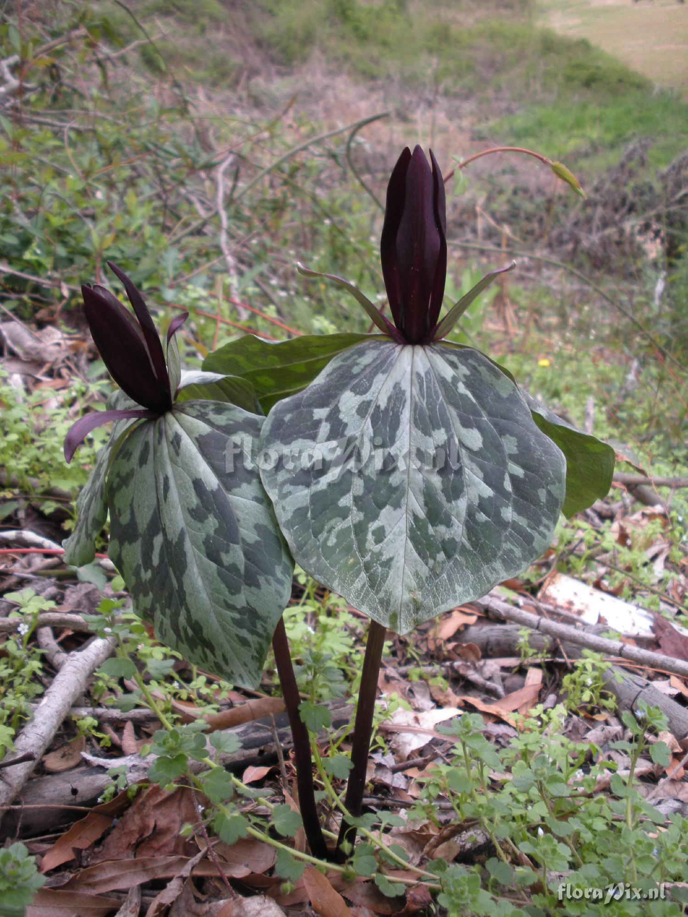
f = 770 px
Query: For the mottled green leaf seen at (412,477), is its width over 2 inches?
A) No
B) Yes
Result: B
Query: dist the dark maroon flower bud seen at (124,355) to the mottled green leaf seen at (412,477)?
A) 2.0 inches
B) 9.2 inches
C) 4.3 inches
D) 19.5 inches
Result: C
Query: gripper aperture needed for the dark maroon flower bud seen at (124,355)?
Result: 0.9 inches.
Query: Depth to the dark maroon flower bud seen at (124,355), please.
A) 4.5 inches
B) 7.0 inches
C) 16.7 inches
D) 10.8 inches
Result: D
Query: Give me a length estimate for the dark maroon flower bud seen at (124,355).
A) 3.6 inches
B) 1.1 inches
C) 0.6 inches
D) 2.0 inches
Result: D
